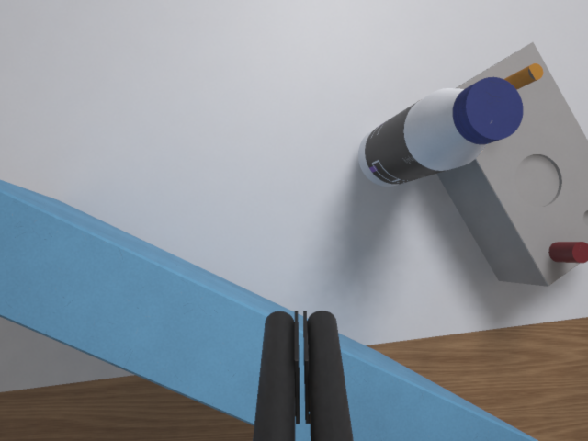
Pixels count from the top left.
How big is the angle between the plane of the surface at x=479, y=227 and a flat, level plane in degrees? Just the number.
90
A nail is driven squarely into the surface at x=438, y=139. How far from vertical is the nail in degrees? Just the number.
72
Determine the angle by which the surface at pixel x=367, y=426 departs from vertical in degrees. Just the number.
90
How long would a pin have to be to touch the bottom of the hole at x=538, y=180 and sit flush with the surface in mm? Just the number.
3
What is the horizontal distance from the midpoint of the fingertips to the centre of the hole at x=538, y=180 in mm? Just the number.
209
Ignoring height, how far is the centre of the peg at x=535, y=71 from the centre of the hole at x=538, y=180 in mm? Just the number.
64
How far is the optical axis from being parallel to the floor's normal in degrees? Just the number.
12
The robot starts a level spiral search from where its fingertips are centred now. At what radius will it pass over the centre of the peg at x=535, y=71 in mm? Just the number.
207
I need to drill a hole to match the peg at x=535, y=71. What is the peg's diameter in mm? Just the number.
10
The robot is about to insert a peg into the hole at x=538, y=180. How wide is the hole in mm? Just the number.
35
